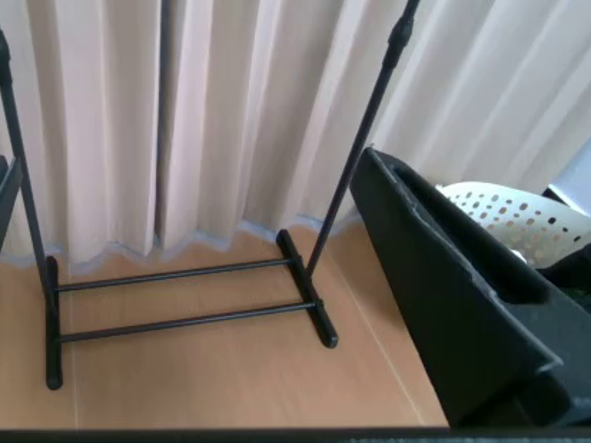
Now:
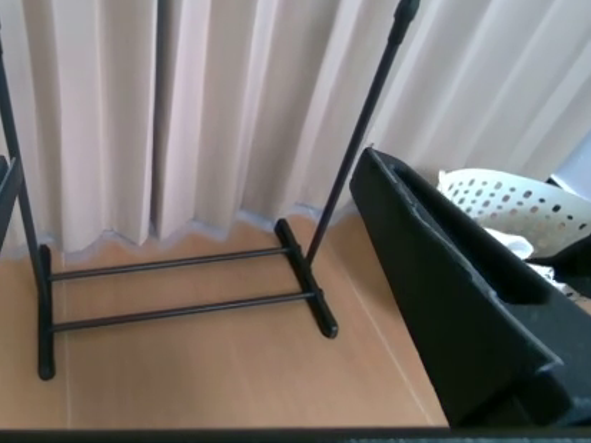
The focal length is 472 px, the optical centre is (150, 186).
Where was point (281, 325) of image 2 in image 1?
[282, 335]
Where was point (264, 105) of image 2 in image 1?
[264, 120]
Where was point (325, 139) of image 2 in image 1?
[325, 152]
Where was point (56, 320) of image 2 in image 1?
[63, 331]
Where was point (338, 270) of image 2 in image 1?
[338, 280]
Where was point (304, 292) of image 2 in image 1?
[304, 302]
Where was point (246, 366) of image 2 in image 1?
[248, 376]
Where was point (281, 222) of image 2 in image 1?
[282, 232]
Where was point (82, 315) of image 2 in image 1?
[88, 326]
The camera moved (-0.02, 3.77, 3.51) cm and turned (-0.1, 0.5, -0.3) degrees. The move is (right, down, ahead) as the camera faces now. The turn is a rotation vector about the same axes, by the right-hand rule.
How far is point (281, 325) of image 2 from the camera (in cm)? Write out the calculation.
Match in image 1: (282, 335)
Lens distortion: small
With the camera's turn undone = (282, 335) rotated by (0.1, -0.5, 0.3) degrees = (277, 334)
Shift in y = 334 - 325 = 9 px, too small to triangulate
Depth by eye ~ 126.1 cm
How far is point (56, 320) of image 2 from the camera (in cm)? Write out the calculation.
Match in image 1: (63, 331)
Lens distortion: small
With the camera's turn undone = (63, 331) rotated by (0.1, -0.5, 0.3) degrees = (58, 330)
Shift in y = 330 - 320 = 10 px
Pixels from centre = 330 - 186 = 144 px
Depth = (focal length * move down - pixels from centre * move ahead) / shift = (472 * 3.77 - 144 * 3.51) / 10 = (1779.44 - 505.44) / 10 = 1274 / 10 = 127.4 cm
